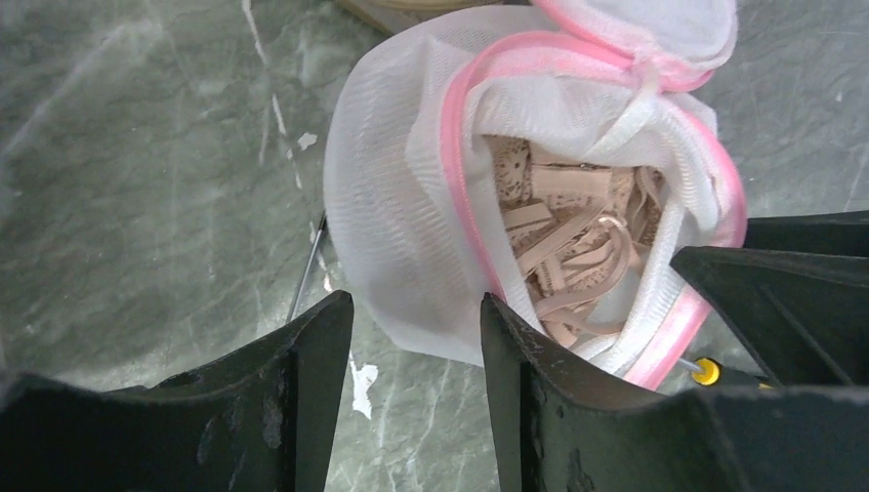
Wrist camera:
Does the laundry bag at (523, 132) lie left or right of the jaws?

right

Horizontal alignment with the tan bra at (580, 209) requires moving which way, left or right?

right

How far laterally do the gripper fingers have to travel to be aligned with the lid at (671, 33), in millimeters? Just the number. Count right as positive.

98

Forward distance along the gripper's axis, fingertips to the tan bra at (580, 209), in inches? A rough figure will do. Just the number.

2

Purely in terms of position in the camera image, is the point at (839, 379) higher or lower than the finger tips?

lower

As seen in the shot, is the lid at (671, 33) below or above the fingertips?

above

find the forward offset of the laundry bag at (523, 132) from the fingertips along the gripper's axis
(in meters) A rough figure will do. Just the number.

0.04

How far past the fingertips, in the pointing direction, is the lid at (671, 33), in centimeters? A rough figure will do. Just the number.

9

